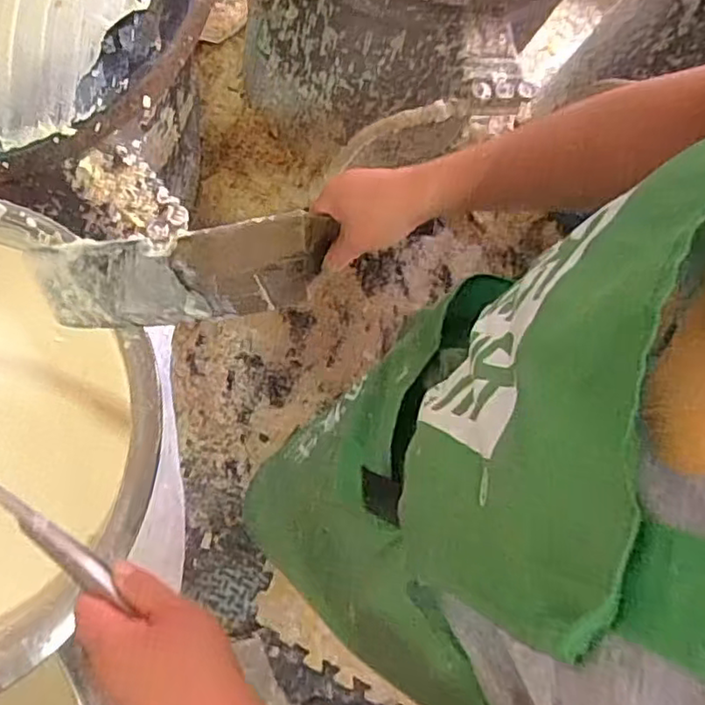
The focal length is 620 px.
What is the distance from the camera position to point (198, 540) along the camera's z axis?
4.331 feet

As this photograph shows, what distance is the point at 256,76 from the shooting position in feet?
4.024

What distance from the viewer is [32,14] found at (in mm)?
613

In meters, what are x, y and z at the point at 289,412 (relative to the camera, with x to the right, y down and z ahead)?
(-0.149, 0.119, 1.385)

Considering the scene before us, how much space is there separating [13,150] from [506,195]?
0.521 m

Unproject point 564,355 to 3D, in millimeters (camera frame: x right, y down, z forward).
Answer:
(80, -2, 268)

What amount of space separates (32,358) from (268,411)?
790 mm

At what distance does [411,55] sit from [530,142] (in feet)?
2.017

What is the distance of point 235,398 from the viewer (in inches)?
53.71

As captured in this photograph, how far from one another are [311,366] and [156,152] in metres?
0.635

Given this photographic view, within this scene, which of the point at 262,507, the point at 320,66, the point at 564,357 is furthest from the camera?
the point at 320,66

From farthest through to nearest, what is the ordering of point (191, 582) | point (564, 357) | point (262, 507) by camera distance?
point (191, 582) → point (262, 507) → point (564, 357)

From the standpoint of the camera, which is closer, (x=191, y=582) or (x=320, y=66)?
(x=320, y=66)

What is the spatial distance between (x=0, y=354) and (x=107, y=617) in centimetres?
33.1

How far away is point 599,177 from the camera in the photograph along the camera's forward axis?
1.523ft

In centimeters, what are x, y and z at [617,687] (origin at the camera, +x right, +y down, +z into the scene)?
(7.0, 9.0, 21.2)

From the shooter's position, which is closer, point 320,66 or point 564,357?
point 564,357

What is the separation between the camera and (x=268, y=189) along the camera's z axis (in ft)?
4.521

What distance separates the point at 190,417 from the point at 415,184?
0.970 m

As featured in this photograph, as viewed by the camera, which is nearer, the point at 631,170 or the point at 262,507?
the point at 631,170

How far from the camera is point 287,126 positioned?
4.314 feet

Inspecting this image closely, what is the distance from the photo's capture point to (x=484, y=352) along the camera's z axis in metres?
0.369

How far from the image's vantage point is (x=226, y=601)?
1310mm
